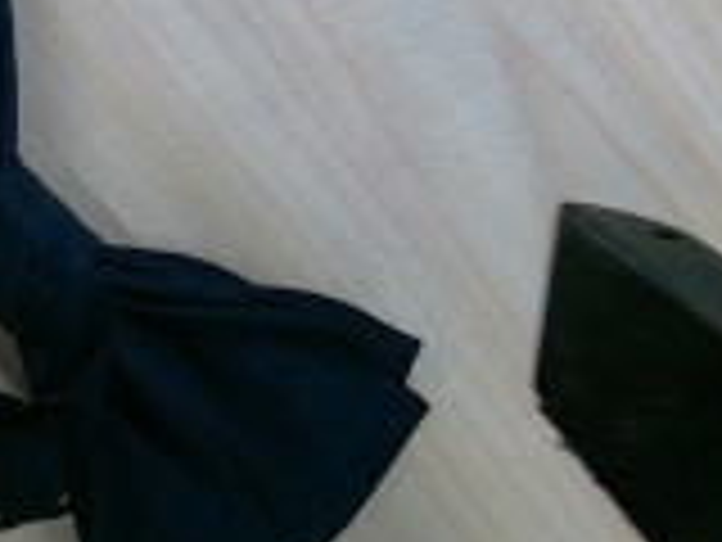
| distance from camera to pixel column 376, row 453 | 140 millimeters |
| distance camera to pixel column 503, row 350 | 157 millimeters |
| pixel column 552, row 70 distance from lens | 153 millimeters |
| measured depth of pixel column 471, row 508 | 158 millimeters |
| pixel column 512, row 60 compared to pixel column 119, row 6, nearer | pixel column 119, row 6 |
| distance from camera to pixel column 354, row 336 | 139 millimeters |
